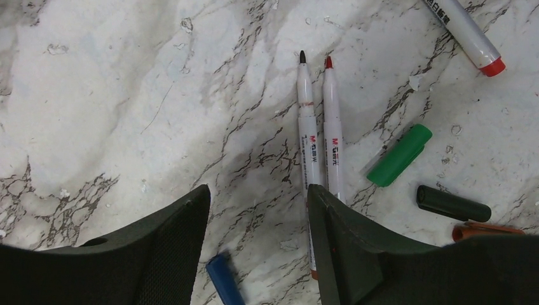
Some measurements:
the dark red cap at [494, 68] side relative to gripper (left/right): Right.
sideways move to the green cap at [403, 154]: Right: 8.1 centimeters.
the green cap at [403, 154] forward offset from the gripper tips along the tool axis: 1.7 centimeters.
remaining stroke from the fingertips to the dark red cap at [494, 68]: 4.6 centimeters.
